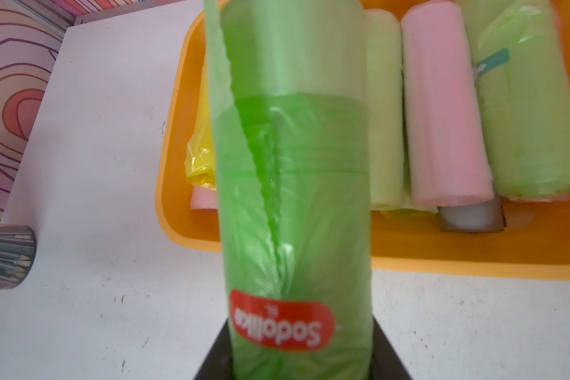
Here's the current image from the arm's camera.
Operator: To look directly at the pale green roll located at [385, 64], should a person facing the camera head-on turn left or right?
Robot: left
Operator: Would panning the wrist camera slightly right bring the pale green roll nearer the image centre?
Robot: yes
